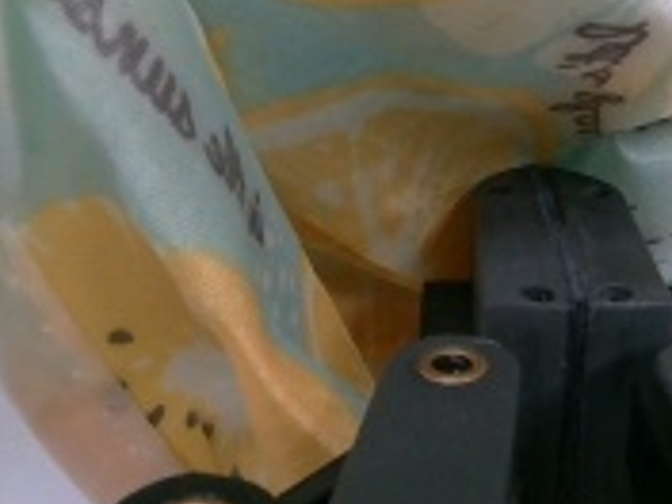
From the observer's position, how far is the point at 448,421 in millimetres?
65

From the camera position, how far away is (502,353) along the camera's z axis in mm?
72

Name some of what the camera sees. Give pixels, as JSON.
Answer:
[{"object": "bag fabric", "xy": [303, 13]}]

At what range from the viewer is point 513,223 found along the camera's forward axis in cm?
9.5

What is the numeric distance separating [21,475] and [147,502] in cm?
3.5

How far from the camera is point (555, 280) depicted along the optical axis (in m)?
0.08

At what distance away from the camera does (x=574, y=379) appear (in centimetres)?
8.1

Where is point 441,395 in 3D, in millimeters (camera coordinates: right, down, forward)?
(9, 12, 68)

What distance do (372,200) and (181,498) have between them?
52 millimetres

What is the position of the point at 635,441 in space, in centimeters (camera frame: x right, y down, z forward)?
(2.9, 1.8, 7.7)

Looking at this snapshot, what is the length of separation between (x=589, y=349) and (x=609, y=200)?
0.089 ft

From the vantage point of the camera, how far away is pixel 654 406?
69 millimetres

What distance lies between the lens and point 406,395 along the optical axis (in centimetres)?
6.9

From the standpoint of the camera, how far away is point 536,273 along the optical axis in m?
0.08
